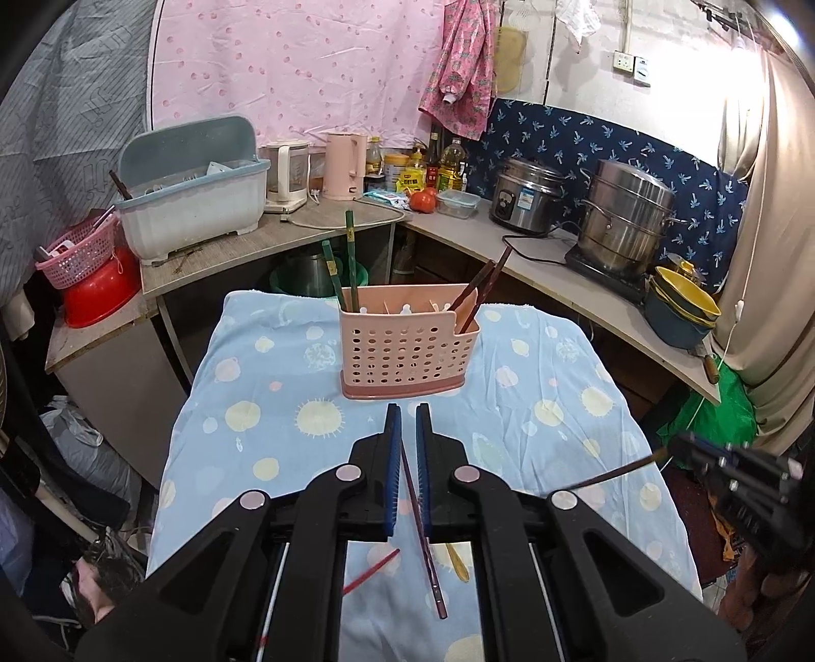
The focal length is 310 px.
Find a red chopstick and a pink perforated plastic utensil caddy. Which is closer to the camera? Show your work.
Red chopstick: pixel (375, 569), depth ≈ 25.0 cm
Pink perforated plastic utensil caddy: pixel (395, 355), depth ≈ 39.6 cm
Depths: 25.0 < 39.6
Answer: red chopstick
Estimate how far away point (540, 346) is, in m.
0.552
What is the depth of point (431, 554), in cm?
26.9
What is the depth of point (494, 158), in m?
1.255
